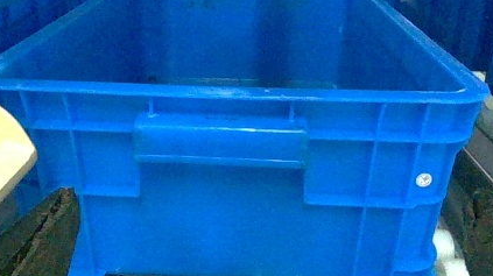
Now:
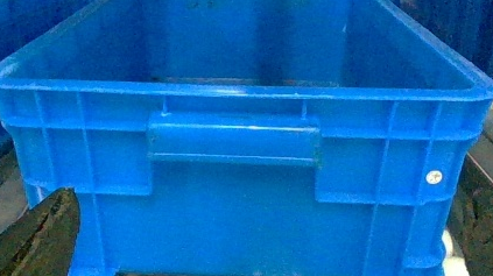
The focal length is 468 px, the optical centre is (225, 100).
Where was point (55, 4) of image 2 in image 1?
[54, 4]
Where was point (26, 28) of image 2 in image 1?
[25, 28]
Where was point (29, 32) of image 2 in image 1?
[29, 32]
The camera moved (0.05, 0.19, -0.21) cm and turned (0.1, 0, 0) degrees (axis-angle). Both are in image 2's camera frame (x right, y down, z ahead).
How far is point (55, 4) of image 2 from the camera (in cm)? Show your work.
In image 1: (54, 4)
Lens distortion: small
With the camera's turn undone = (54, 4) rotated by (-0.1, 0, 0) degrees = (54, 5)
Parallax in x = 54 − 55 = -1 px, too small to triangulate
Depth by eye ≈ 62.2 cm
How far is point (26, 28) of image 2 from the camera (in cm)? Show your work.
In image 1: (25, 28)
Lens distortion: small
With the camera's turn undone = (25, 28) rotated by (-0.1, 0, 0) degrees = (25, 29)
Parallax in x = 25 − 26 = -1 px, too small to triangulate
Depth by eye ≈ 53.9 cm
